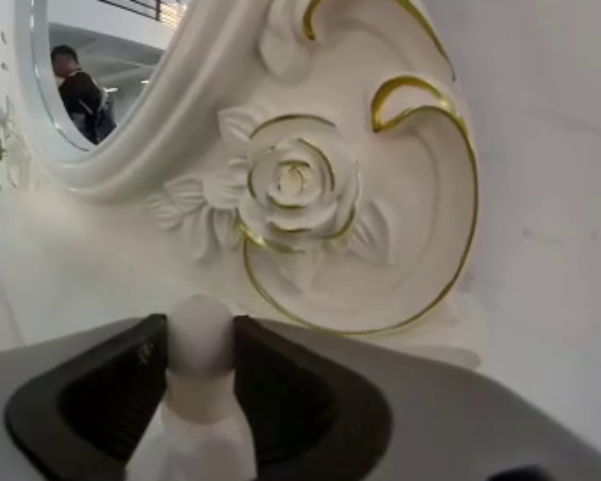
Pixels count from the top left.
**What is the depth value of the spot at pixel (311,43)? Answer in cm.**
about 11.1 centimetres

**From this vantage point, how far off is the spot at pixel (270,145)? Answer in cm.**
about 12.2 centimetres

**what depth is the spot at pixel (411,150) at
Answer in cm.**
about 12.1 centimetres

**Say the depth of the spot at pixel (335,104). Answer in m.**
about 0.123 metres

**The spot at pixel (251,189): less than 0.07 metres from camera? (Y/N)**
N

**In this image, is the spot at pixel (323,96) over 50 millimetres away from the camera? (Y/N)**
Y

